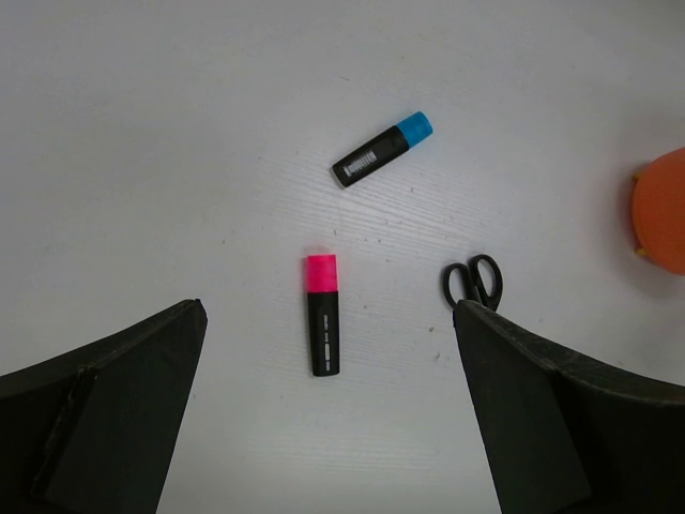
Question: To crop this photo so the pink highlighter at (322,267) is cut out but the scissors at (474,288) stays in, which side should be trimmed: right or left?
Answer: left

Question: If the image is revealed gradually from the bottom up, which of the scissors at (474,288) or the blue-capped black marker at (383,149) appears last?
Answer: the blue-capped black marker

Question: If the scissors at (474,288) were pushed straight toward the pink highlighter at (322,267), which way would it move from the camera's view, left or right?
Answer: left

Question: Rejecting the object shown higher in the frame, which of the scissors at (474,288) or the blue-capped black marker at (383,149) would be chosen?
Answer: the scissors

